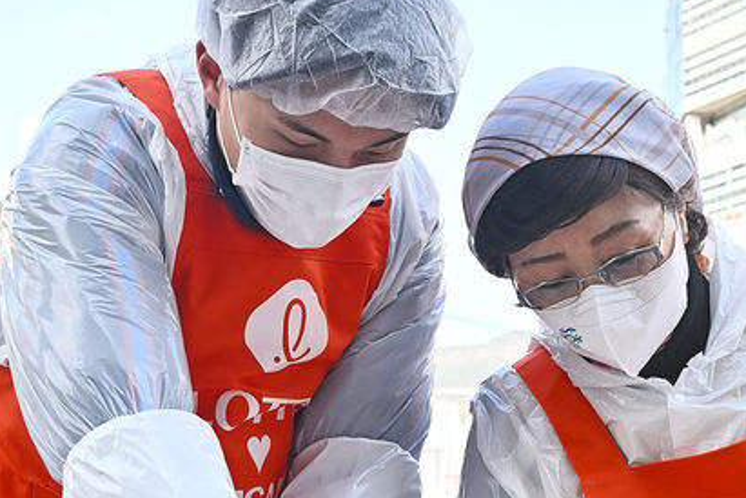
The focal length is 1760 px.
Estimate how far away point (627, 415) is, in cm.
172.6
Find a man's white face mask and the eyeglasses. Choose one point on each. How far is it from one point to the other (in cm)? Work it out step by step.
Man's white face mask: pixel (302, 191), depth ≈ 153.3 cm
Eyeglasses: pixel (599, 275), depth ≈ 165.2 cm
Offset across the image ≈ 27.8 cm
Depth offset = 165.2 − 153.3 = 11.9 cm
Total distance = √(offset across the image² + depth offset²) = √(27.8² + 11.9²) = 30.2 cm
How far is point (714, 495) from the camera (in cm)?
169.1
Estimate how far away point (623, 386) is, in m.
1.723
